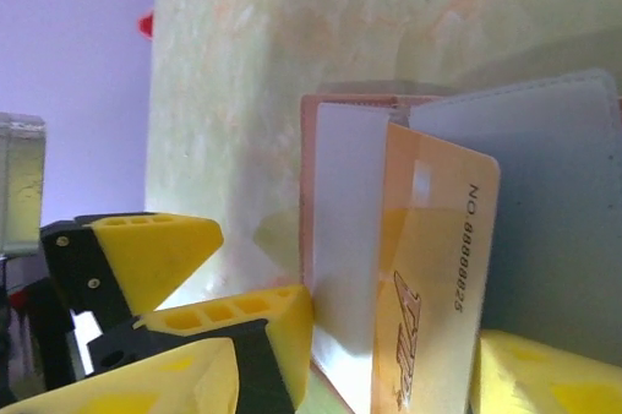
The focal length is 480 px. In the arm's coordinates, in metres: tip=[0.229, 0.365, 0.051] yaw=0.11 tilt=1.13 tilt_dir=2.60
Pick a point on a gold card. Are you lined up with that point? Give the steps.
Gold card: at (441, 186)
Where the gripper would land if lowered straight down: (426, 344)
Offset right in the image ≈ 0.011 m
Offset up in the image ≈ 0.033 m
Image right, in the arm's axes = (cos(yaw), sin(yaw)) = (cos(0.11), sin(0.11)) = (0.994, 0.110)
Image up, in the arm's axes = (-sin(yaw), cos(yaw)) = (-0.110, 0.994)
Move = offset right * image right + offset up * image up = 0.011 * (0.994, 0.110) + 0.033 * (-0.110, 0.994) = (0.007, 0.034) m
Target = tip + move = (0.229, 0.365) + (0.007, 0.034) = (0.236, 0.399) m
Length of the move = sqrt(0.007^2 + 0.034^2) = 0.035 m
Lined up (within 0.02 m)? 0.035 >= 0.02, so no
